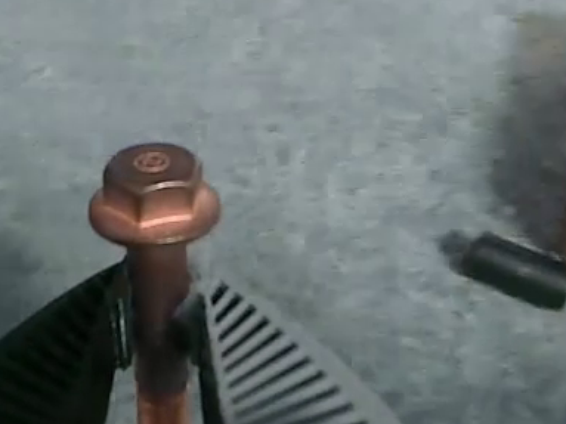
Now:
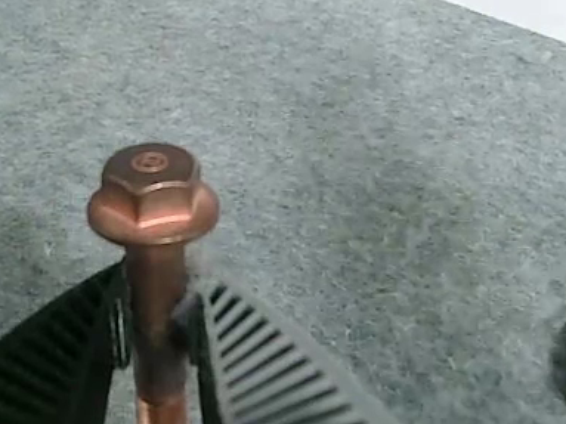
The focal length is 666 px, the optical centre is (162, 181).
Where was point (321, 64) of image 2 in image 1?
[193, 0]
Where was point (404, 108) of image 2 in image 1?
[279, 31]
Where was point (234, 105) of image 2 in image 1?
[110, 56]
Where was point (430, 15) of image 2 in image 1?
out of view
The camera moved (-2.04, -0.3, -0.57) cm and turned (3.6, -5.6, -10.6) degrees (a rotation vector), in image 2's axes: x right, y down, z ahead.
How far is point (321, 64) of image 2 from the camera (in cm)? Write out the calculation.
Match in image 1: (193, 0)
Lens distortion: small
Without the rotation = (193, 0) rotated by (-3.6, 5.6, 10.6) degrees = (286, 57)
Disparity in x = 286 - 321 = -35 px
Pixels from centre = 286 - 162 = 124 px
Depth = (focal length · move right - pixels from centre · move ahead) / disparity = (666 · (-2.04) - 124 · (-0.57)) / (-35) = (-1358.64 - (-70.68)) / (-35) = -1287.96 / (-35) = 36.8 cm
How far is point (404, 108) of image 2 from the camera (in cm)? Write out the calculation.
Match in image 1: (279, 31)
Lens distortion: small
Without the rotation = (279, 31) rotated by (-3.6, 5.6, 10.6) degrees = (368, 101)
Disparity in x = 368 - 404 = -36 px
Pixels from centre = 368 - 162 = 206 px
Depth = (focal length · move right - pixels from centre · move ahead) / disparity = (666 · (-2.04) - 206 · (-0.57)) / (-36) = (-1358.64 - (-117.42)) / (-36) = -1241.22 / (-36) = 34.5 cm
